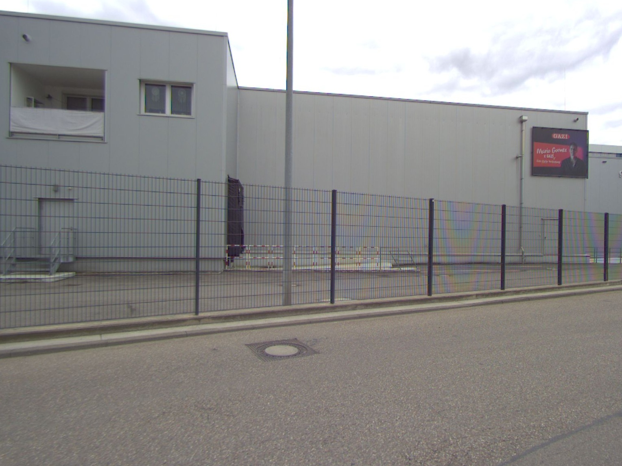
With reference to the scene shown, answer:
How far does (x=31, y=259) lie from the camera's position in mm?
16282

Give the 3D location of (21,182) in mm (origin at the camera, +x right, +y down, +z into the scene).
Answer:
(-11190, -1870, 16300)

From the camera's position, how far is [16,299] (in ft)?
28.7

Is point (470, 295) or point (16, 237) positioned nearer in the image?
point (470, 295)

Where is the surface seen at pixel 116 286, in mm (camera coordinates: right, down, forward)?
(-5384, 1441, 11452)

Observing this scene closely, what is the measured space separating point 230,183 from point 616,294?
14.6m

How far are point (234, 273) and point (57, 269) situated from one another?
6.45 m

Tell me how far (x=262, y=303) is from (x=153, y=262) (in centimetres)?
1032

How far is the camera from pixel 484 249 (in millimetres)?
24478

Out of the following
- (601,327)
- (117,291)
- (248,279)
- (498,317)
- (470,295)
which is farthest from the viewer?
(248,279)

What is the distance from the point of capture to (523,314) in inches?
292

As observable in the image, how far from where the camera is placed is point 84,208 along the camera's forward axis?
16360 millimetres

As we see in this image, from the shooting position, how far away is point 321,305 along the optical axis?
7396 millimetres

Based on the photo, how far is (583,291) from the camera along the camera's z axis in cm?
1021

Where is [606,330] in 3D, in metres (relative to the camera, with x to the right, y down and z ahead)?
(4.75, 1.51, 6.15)

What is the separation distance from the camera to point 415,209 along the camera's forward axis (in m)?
24.0

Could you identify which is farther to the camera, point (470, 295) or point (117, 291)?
point (117, 291)

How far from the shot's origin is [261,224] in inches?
908

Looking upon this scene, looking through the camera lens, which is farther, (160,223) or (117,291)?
(160,223)

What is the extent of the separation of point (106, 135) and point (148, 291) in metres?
8.89

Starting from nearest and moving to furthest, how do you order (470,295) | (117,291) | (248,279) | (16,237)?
1. (470,295)
2. (117,291)
3. (248,279)
4. (16,237)

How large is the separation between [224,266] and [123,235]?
163 inches

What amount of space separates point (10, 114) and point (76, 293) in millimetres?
10154
